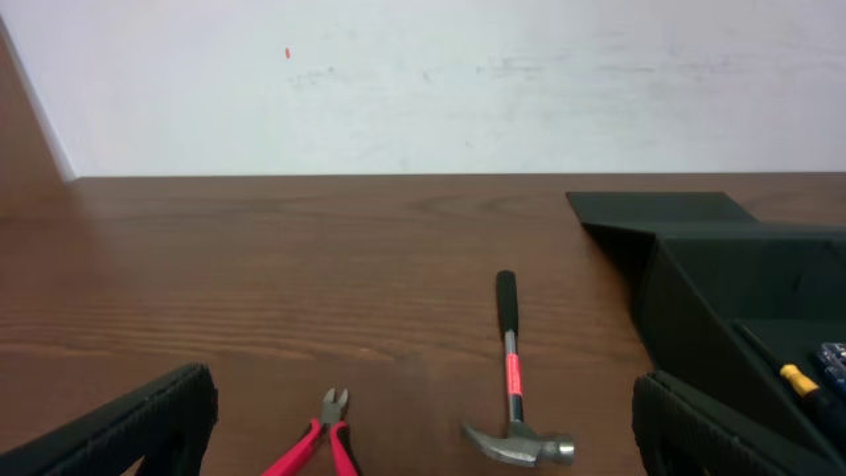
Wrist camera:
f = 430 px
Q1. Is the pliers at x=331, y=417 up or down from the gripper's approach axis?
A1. down

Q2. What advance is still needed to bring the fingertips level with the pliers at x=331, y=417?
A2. ~4.8 in

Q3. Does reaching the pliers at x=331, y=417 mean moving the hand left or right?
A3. left

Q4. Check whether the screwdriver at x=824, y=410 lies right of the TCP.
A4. yes

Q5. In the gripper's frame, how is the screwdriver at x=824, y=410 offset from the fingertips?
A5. 9.6 in to the right / 5.3 in down / 4.6 in forward

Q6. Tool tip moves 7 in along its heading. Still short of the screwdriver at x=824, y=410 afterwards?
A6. no

